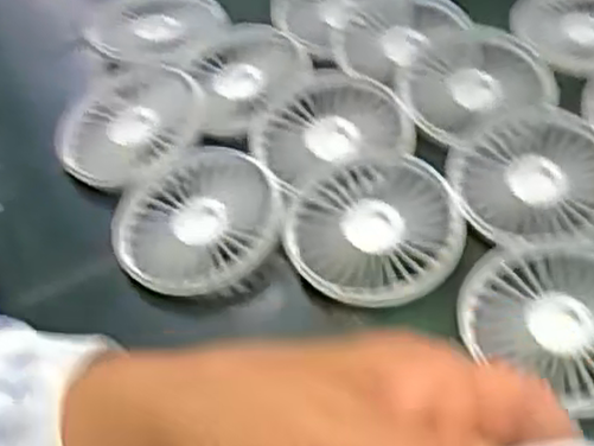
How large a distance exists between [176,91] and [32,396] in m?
0.255

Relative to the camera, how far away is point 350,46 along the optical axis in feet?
1.659

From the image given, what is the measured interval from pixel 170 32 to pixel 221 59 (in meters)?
0.056

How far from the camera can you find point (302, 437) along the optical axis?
0.228 metres

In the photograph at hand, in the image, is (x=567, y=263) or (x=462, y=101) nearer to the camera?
(x=567, y=263)

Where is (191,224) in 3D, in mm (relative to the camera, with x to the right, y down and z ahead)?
(-55, 1, 440)

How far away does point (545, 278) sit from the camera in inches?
14.86

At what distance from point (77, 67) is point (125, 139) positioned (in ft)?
0.298

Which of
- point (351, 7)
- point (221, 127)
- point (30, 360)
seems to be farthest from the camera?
point (351, 7)

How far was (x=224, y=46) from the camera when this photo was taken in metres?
0.537

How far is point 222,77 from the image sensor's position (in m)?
0.518

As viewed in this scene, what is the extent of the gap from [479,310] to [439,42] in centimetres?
19.2

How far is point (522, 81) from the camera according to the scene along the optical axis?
46.3 cm

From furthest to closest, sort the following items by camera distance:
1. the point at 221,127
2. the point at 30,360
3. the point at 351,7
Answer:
the point at 351,7 > the point at 221,127 > the point at 30,360

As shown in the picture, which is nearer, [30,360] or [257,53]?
[30,360]

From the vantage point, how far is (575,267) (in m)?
0.377

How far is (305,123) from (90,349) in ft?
0.711

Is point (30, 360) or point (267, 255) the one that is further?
point (267, 255)

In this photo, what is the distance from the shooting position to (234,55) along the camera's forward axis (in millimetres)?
528

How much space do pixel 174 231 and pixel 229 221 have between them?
0.094 ft

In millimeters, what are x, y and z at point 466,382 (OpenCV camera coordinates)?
(53, 50, 256)

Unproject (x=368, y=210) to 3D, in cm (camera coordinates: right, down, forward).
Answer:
(3.7, -0.6, 42.4)

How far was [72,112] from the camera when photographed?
523 millimetres
